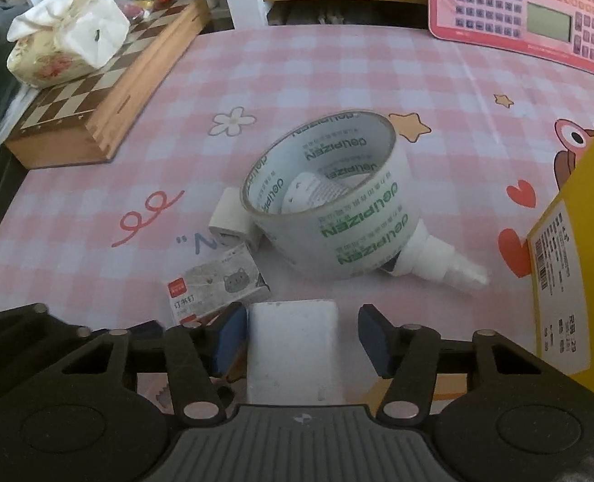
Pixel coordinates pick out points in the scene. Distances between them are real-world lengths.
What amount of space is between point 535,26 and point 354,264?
380 millimetres

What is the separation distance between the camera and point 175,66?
338 mm

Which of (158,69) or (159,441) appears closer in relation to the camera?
(159,441)

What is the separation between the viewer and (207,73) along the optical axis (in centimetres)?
31.7

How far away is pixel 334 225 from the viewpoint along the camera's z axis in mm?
137

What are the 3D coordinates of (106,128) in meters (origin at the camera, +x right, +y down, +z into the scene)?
(-0.167, -0.097, 0.252)

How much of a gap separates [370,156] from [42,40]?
0.34m

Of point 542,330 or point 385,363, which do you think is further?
point 542,330

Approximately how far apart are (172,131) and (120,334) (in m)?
0.24

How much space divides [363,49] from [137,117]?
24.0cm

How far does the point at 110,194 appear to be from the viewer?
0.811ft

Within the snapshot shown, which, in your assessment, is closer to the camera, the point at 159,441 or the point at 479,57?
the point at 159,441

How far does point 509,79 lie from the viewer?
0.27m

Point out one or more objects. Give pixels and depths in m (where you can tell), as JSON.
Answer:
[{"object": "white charger block", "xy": [293, 348], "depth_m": 0.148}, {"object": "little white cube plug", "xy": [230, 217], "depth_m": 0.190}, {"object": "white spray bottle", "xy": [434, 257], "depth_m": 0.160}, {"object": "tape roll", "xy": [335, 197]}, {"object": "small staple box", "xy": [214, 287], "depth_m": 0.180}]

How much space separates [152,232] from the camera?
222mm

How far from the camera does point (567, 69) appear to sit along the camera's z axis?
10.89 inches

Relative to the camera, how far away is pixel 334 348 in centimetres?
14.6

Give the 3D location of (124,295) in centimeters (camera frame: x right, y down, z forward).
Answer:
(-11.2, 3.6, 20.0)
